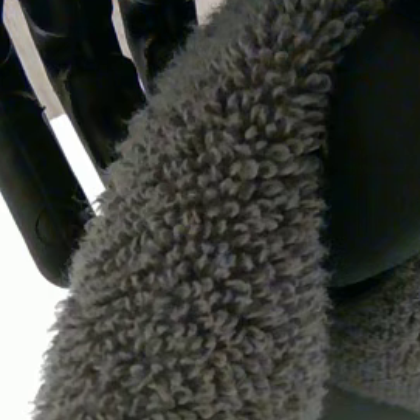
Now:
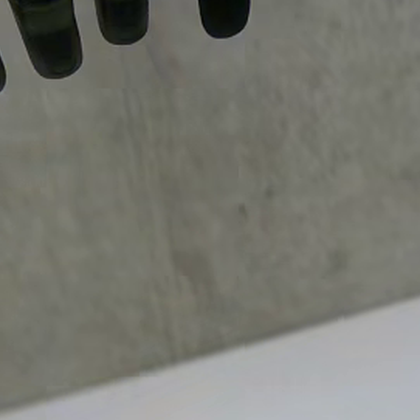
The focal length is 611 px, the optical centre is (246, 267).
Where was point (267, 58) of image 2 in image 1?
out of view
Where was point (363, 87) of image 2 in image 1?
out of view
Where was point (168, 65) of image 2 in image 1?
out of view
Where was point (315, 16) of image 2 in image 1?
out of view
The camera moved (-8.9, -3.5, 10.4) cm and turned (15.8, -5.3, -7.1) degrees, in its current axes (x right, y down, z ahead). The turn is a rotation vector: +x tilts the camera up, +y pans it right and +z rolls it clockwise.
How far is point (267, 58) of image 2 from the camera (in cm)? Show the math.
Same point in image 1: out of view, so can't triangulate
Depth ≈ 67.4 cm
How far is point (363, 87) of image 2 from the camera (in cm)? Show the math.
Same point in image 1: out of view, so can't triangulate
Depth ≈ 72.6 cm
